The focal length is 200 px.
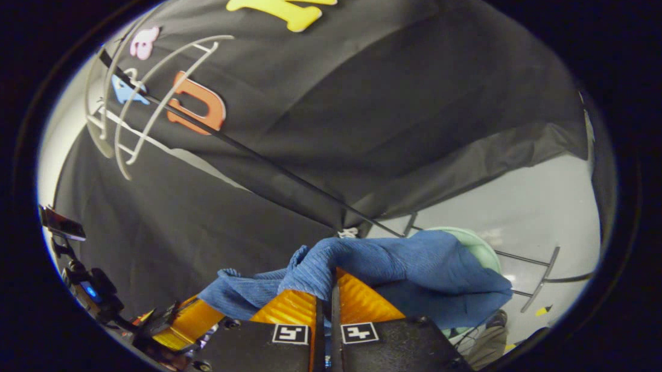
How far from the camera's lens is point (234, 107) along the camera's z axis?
1.718ft

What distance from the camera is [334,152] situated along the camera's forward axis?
2.157ft

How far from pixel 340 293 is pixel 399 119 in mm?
562

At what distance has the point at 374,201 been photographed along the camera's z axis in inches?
30.10

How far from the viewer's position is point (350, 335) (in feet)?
0.188

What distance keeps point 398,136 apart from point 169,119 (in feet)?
2.854

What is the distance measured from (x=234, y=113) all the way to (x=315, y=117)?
0.275 m

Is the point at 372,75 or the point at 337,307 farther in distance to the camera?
the point at 372,75

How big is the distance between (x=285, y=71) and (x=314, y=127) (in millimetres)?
222

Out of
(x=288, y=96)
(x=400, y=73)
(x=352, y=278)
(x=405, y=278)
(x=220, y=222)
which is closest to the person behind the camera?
(x=352, y=278)

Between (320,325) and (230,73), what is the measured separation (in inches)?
25.35

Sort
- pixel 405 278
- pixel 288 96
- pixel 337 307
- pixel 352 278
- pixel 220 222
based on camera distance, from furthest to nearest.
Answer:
pixel 220 222
pixel 288 96
pixel 405 278
pixel 352 278
pixel 337 307

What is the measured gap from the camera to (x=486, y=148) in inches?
20.88

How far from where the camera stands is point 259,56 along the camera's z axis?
383 millimetres

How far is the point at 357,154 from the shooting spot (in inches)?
25.80

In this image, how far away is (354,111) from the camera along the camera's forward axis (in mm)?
525

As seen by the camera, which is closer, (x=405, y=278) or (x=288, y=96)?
(x=405, y=278)

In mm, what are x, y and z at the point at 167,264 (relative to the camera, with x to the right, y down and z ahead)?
(-807, 431, 617)

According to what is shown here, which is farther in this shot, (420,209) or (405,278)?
(420,209)

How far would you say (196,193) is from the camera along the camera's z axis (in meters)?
0.600

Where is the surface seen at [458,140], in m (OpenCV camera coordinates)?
(0.450, -0.186, 0.557)

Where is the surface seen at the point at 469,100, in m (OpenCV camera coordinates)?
(0.428, -0.307, 0.427)

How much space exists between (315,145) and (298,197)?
0.987ft
